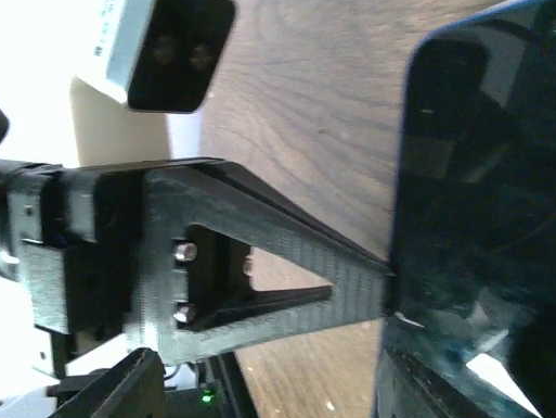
[request] Tell me the distance from the camera to the spot at pixel (295, 109).
[reply] The spot at pixel (295, 109) appears at a camera distance of 9.9 inches.
[request] Find the depth of the spot at pixel (242, 72).
[reply] Seen from the camera, the spot at pixel (242, 72) lies at a depth of 14.4 inches.
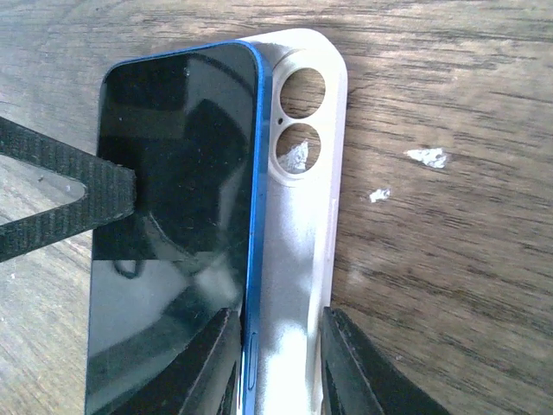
[request] Tell me the distance from the camera to the spot at pixel (455, 93).
[reply] The spot at pixel (455, 93) appears at a camera distance of 3.5 inches.
[request] Find the depth of the spot at pixel (366, 325).
[reply] Seen from the camera, the spot at pixel (366, 325) lies at a depth of 4.0 inches.
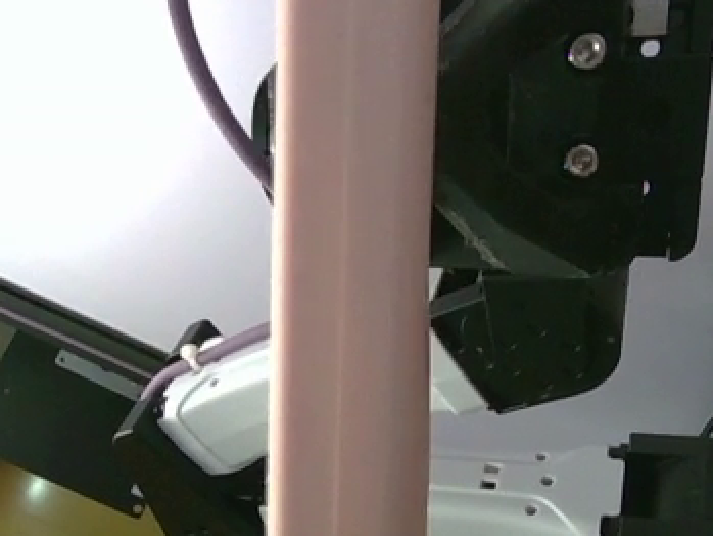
[request] Tell me the distance from the camera to the spot at pixel (664, 485).
[reply] The spot at pixel (664, 485) appears at a camera distance of 15.2 inches.
[request] Find the depth of the spot at pixel (264, 455).
[reply] Seen from the camera, the spot at pixel (264, 455) lies at a depth of 16.2 inches.
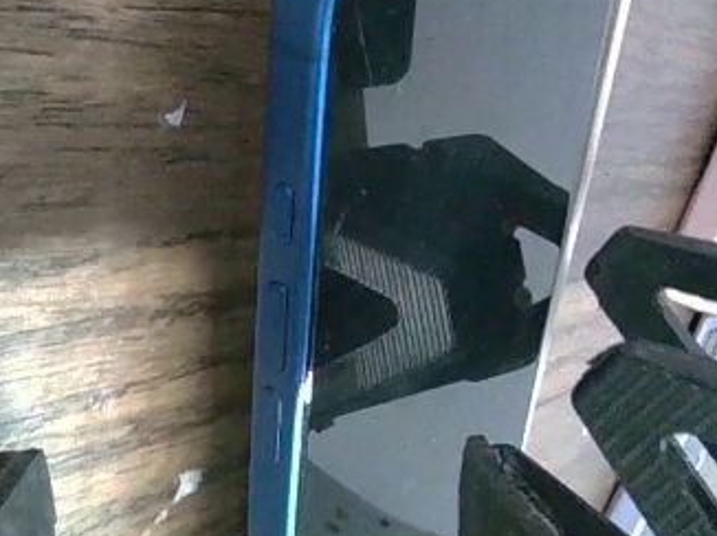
[request] Tell me the distance from the camera to the spot at pixel (405, 339).
[reply] The spot at pixel (405, 339) appears at a camera distance of 5.0 inches.
[request] Find the depth of the spot at pixel (665, 262).
[reply] Seen from the camera, the spot at pixel (665, 262) lies at a depth of 7.3 inches.
